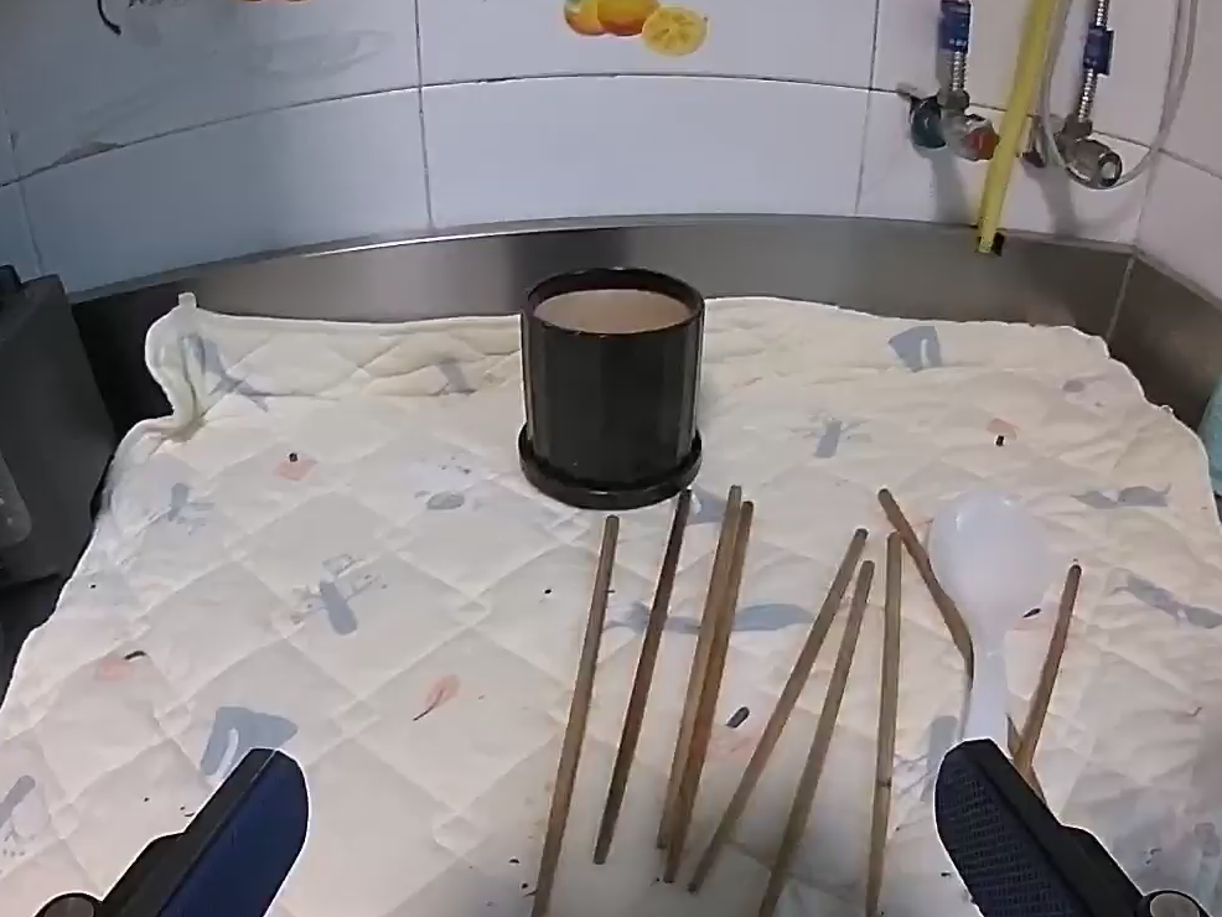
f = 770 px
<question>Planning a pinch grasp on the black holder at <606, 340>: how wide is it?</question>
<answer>0.096 m or so.</answer>
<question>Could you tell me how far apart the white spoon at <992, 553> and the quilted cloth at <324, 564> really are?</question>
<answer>I'd say 0.378 m.</answer>
